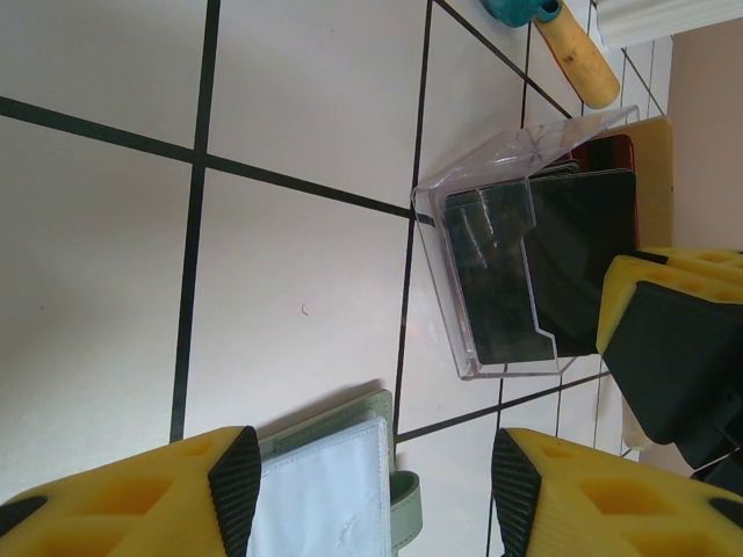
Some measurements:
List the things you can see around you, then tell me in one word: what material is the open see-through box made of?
Plastic
Align with the point seen at (x=319, y=482): left or right?
left
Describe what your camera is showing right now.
Yellow and black gripper fingers are above a white tiled floor with dark grout, near an open clear box holding dark cards, a green item with a clear or white panel, and a tool with a wooden handle.
In the image, to point at the point seen at (x=319, y=482), up or down for the end effector?
down
In the direction the fingers point, how far is the point seen at (x=319, y=482) ahead of the jaws in cm?
4
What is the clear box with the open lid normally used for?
Storing small flat items such as cards
